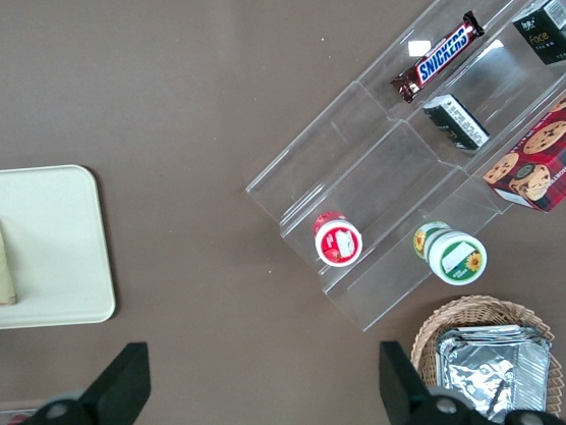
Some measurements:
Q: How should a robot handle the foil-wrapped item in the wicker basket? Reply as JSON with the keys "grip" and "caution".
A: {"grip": "hold it gently by opposite sides", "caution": "avoid squeezing hard, as the foil can crumple or tear"}
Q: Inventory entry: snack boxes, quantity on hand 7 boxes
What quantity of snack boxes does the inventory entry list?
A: The entry lists 7 boxes on hand.
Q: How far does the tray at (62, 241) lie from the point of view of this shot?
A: 64.9cm
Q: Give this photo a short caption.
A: Packaged snacks and tubs on a clear stand
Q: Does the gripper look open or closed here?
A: The gripper looks open, with its two dark fingers spread well apart.
